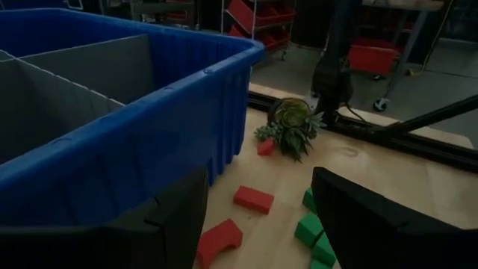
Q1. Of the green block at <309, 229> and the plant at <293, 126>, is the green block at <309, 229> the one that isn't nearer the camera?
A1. no

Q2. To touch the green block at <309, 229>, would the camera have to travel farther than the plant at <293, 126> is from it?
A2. no

